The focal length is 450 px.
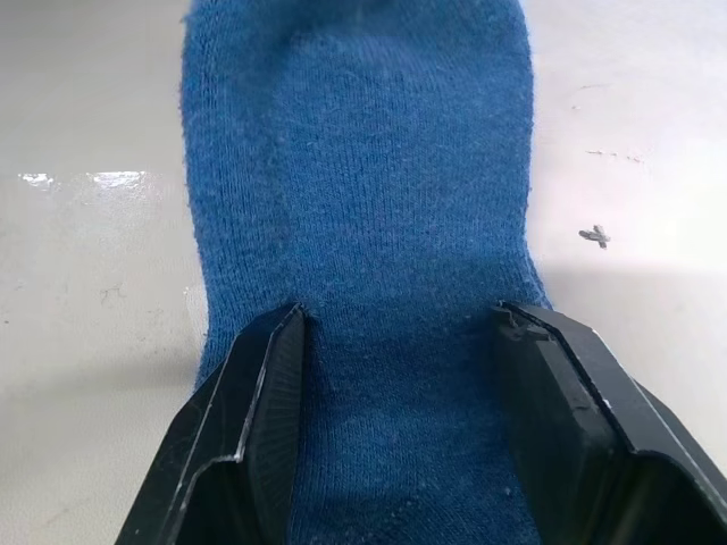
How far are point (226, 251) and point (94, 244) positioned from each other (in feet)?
0.121

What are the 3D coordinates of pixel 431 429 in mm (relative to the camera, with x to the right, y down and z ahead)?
(15, 33, 93)

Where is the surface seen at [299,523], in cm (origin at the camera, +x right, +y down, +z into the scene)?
(-1.2, 5.0, 8.8)

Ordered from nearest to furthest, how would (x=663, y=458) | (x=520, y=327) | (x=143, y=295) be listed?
1. (x=663, y=458)
2. (x=520, y=327)
3. (x=143, y=295)

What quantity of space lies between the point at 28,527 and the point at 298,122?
10.1 cm

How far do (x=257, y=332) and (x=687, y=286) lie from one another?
0.114 metres

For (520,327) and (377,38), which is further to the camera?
(377,38)

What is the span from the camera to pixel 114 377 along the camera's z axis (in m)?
0.099

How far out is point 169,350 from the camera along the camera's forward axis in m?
0.099

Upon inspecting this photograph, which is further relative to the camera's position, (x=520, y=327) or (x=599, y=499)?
(x=520, y=327)

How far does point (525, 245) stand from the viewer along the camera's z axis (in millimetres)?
103

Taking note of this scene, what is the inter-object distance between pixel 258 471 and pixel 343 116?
7.7 cm

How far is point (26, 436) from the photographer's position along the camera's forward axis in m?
0.094

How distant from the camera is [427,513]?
3.49 inches

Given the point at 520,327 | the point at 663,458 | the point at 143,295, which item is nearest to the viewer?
the point at 663,458

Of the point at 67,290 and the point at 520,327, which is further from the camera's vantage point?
the point at 67,290

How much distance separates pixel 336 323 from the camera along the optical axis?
96 mm

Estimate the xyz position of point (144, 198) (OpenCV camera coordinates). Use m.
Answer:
(-0.052, -0.018, 0.109)

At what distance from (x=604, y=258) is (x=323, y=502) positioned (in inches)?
3.58

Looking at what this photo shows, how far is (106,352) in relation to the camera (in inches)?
3.96

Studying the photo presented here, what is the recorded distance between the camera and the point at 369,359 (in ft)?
0.312

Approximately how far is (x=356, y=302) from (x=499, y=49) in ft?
0.234

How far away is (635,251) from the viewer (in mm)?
120
